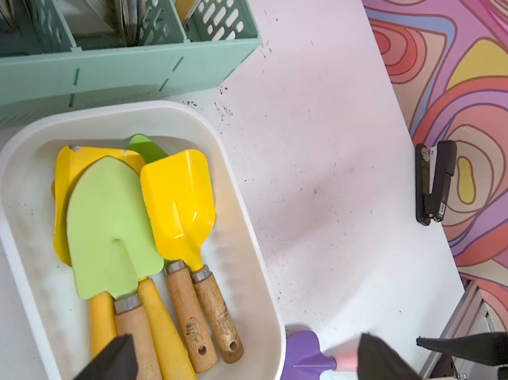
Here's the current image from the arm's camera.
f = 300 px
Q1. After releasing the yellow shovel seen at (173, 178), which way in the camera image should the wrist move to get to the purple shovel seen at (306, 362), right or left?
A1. right

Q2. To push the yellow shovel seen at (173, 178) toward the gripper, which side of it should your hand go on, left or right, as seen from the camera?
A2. left

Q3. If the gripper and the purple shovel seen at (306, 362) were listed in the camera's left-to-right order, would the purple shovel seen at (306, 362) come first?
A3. no

